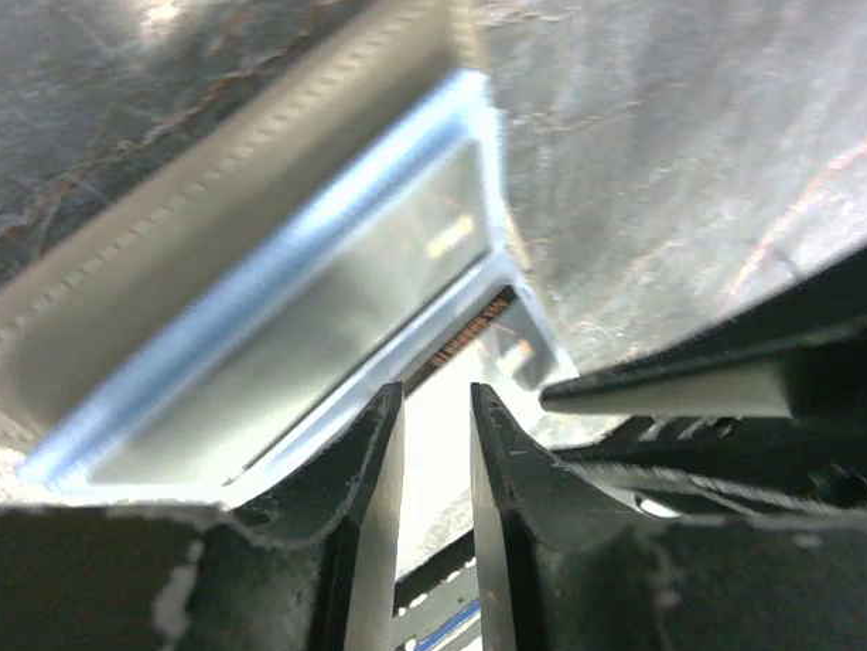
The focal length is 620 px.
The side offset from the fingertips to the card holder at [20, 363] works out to 6.9 cm left.
